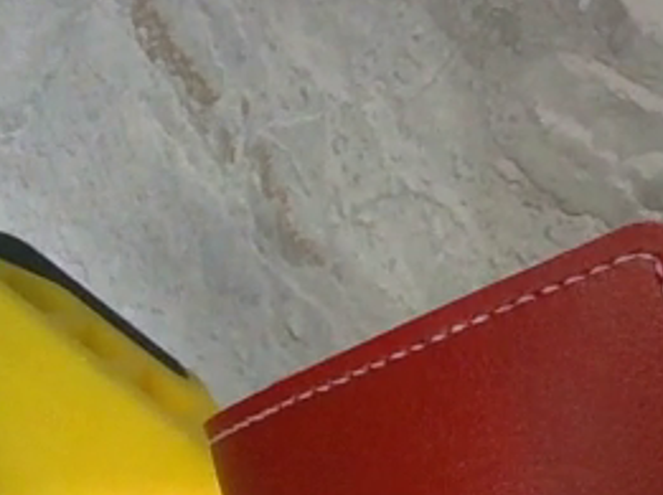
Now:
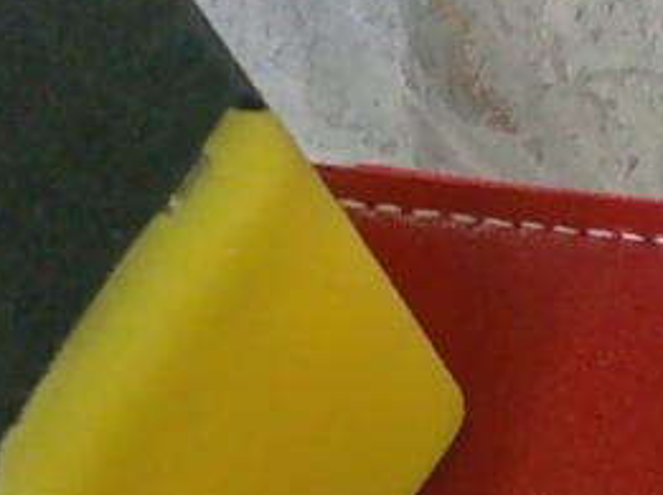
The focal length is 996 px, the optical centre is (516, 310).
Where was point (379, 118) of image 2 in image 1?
[247, 280]
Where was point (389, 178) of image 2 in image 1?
moved
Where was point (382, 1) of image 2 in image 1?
[236, 197]
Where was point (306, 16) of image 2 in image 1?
[197, 222]
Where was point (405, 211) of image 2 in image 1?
moved
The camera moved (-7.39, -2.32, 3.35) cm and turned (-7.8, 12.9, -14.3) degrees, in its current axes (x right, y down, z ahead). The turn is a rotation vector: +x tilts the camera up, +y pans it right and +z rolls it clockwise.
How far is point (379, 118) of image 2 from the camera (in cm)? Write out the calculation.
Same point in image 1: (247, 280)
Lens distortion: small
With the camera's turn undone = (247, 280) rotated by (7.8, -12.9, 14.3) degrees = (17, 31)
Disparity in x = 17 − 379 = -362 px
Pixels from centre = 17 − 516 = -499 px
Depth = (focal length × move right − pixels from centre × move ahead) ÷ disparity = (996 × (-7.39) − (-499) × 3.35) ÷ (-362) = (-7360.44 − (-1671.65)) ÷ (-362) = -5688.79 ÷ (-362) = 15.7 cm
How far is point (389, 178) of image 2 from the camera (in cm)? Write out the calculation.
Same point in image 1: it moved, so can't triangulate
Estimated depth ≈ 8.3 cm
